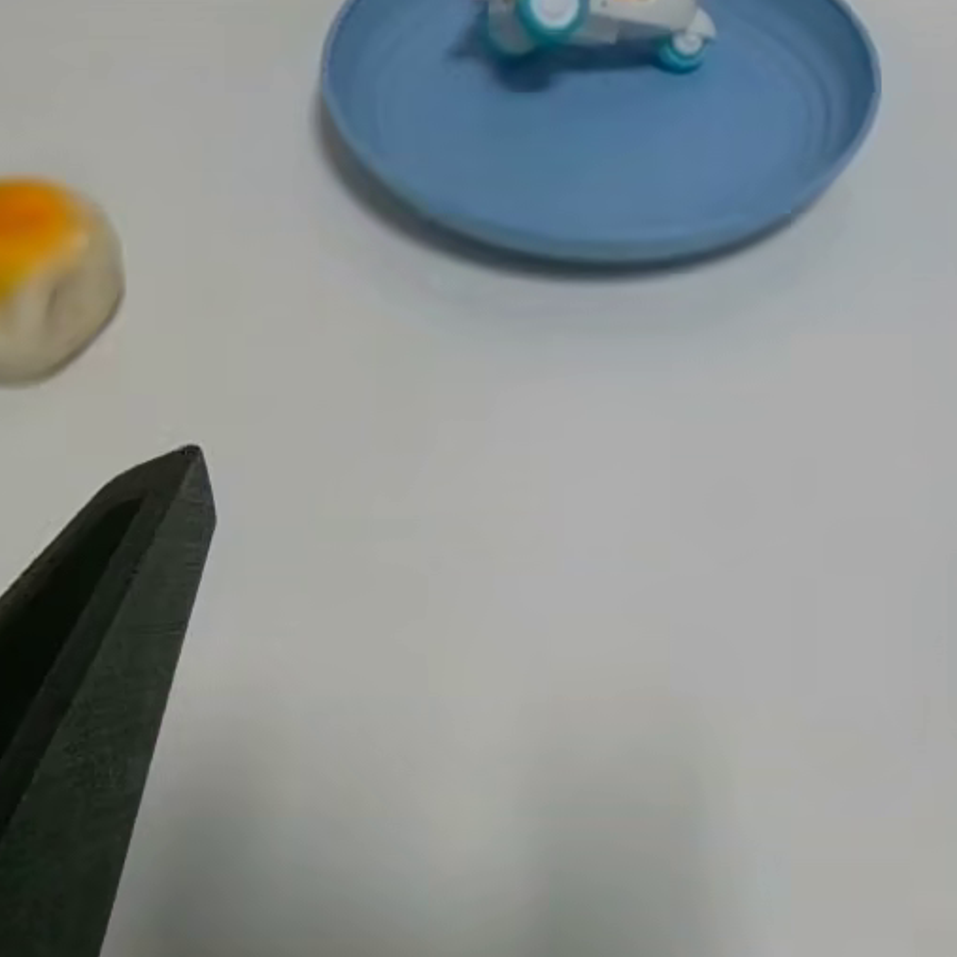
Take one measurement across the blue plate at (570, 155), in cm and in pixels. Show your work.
Physical span: about 19.7 cm
Opposite edges: (323, 92), (876, 102)
Span in the image = sqrt((876 - 323)^2 + (102 - 92)^2) = 553 px
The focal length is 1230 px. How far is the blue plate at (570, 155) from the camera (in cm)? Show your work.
Depth = focal length * physical span / span in the image = 1230 * 19.7 / 553 = 43.8 cm
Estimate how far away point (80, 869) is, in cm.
8.8
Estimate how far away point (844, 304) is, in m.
0.407
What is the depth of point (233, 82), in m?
0.473
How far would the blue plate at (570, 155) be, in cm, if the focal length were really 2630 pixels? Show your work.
Depth = focal length * physical span / span in the image = 2630 * 19.7 / 553 = 93.7 cm
